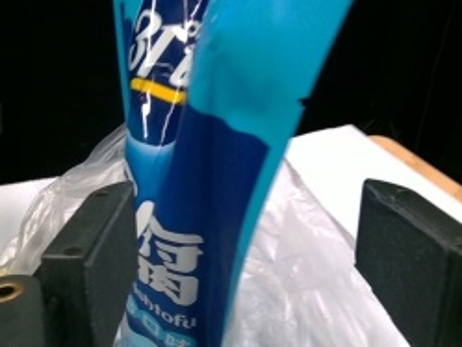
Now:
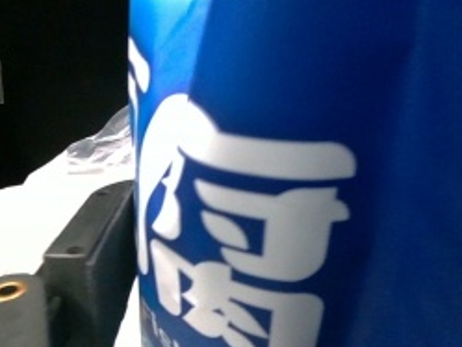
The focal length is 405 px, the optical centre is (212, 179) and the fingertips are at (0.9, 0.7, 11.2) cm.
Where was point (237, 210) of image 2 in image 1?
[168, 250]
